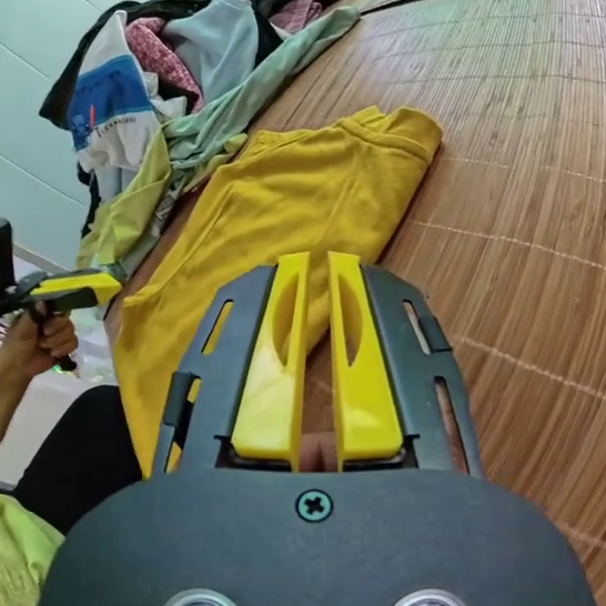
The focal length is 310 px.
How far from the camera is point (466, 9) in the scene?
0.939 feet

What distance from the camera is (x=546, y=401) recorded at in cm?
14.5

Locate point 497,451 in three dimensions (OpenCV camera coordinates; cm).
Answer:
(11.4, 9.2, 15.3)

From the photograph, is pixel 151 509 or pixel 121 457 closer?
pixel 151 509

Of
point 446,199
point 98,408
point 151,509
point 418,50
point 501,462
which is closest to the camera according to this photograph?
point 151,509

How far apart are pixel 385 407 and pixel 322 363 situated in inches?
7.36

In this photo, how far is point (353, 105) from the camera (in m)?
0.363

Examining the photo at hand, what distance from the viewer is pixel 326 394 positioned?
24.2cm

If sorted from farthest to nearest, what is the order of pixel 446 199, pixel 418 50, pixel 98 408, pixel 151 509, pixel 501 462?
pixel 98 408, pixel 418 50, pixel 446 199, pixel 501 462, pixel 151 509

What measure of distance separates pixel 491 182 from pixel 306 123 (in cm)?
31.2

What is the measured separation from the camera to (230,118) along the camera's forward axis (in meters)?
0.530

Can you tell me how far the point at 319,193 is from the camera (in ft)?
1.013

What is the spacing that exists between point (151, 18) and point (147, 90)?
0.810 ft

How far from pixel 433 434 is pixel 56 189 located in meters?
2.552

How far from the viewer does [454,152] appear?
0.241 m

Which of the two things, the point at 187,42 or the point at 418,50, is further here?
the point at 187,42

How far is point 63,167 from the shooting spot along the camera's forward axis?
1676mm

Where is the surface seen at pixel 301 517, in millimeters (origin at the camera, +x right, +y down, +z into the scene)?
(-1, 37, 47)

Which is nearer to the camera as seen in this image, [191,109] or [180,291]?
[180,291]

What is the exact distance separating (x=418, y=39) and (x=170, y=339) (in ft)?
1.802

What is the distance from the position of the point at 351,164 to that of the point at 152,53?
2.283 feet

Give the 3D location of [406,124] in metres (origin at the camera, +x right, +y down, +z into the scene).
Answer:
(0.094, -0.160, 0.241)

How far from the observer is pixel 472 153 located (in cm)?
22.9
